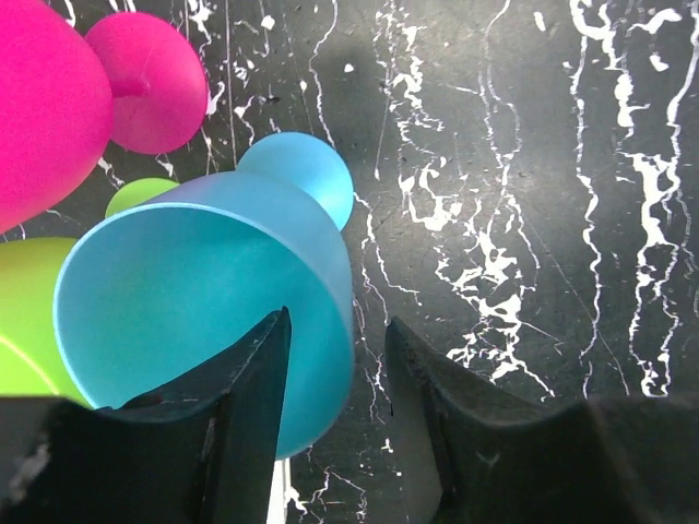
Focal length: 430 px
What distance along the pointing axis separates the jaws from the blue cup at (168, 281), in millimetres?
15mm.
How far must the arm move sideways so the gripper is aligned with the blue cup at (168, 281), in millimetres?
Left: 62mm.
Say the depth of the green cup at (33, 370). (Unit: millimetres)
122mm.
Estimate the left/right move needed to align the gripper with the green cup at (33, 370). (Unit: millimetres)
Left: 87mm.
